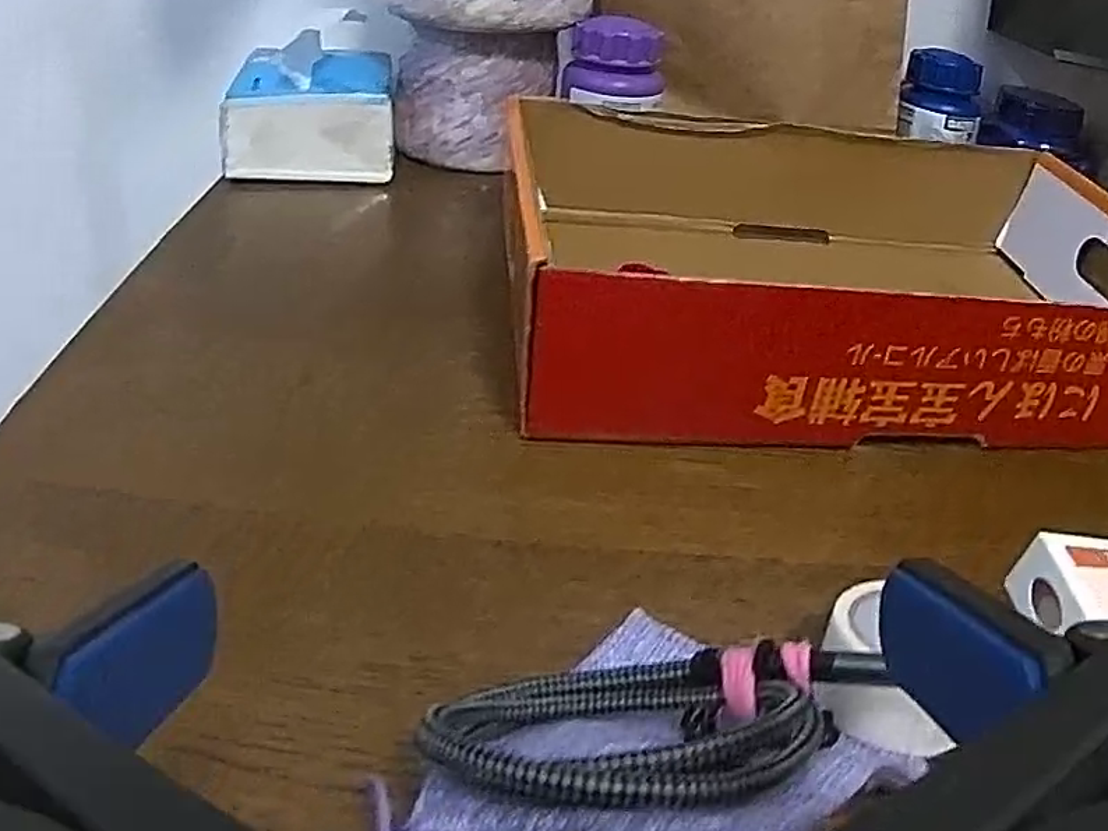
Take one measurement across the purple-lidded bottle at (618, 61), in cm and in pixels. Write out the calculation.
Physical size ≈ 5.1 cm
Edges: (572, 54), (657, 68)
Size in pixels = √((657 − 572)² + (68 − 54)²) = 86 px
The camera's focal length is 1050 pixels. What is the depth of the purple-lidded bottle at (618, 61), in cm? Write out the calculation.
Distance = focal length × physical size ÷ size in pixels = 1050 × 5.1 ÷ 86 = 62.3 cm
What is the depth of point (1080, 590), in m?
0.231
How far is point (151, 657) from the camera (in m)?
0.114
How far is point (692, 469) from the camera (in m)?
0.377
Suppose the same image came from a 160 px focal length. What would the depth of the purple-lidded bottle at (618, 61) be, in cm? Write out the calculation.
Distance = focal length × physical size ÷ size in pixels = 160 × 5.1 ÷ 86 = 9.5 cm
